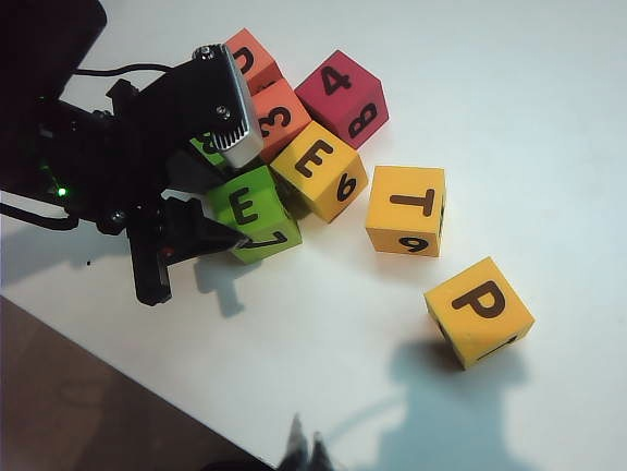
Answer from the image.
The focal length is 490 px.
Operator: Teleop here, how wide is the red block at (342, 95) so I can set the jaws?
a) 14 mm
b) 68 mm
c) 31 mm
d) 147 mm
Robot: b
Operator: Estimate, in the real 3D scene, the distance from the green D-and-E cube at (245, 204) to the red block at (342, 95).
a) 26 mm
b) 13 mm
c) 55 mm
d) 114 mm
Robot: d
